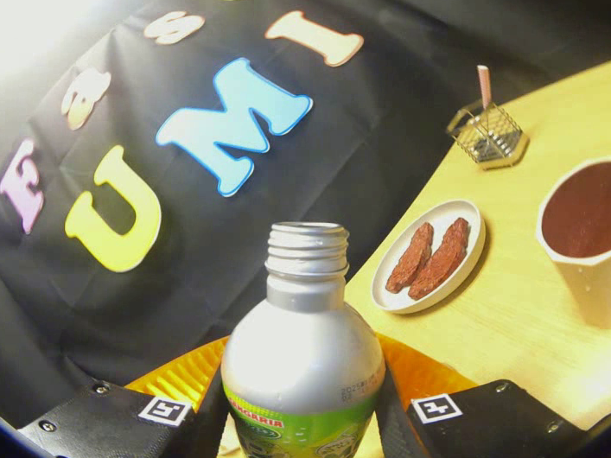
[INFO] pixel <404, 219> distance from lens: 61 cm
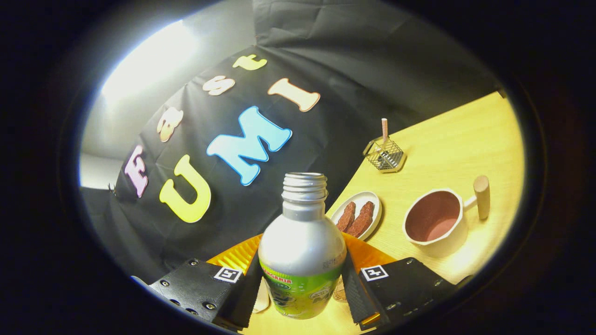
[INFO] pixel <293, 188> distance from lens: 10 cm
